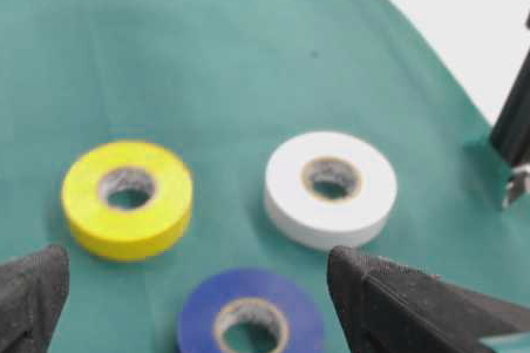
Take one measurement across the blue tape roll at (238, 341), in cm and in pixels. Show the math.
Actual size ≈ 7.3 cm
Edge pixels: (177, 341), (323, 341)
Apparent size = 323 − 177 = 146 px
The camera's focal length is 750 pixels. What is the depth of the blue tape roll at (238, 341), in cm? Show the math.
Distance from the camera = focal length × actual size / apparent size = 750 × 7.3 / 146 = 37.5 cm
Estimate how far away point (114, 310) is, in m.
0.406
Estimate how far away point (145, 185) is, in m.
0.453
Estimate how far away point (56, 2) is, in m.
0.571
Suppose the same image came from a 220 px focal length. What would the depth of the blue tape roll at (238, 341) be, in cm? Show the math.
Distance from the camera = focal length × actual size / apparent size = 220 × 7.3 / 146 = 11.0 cm
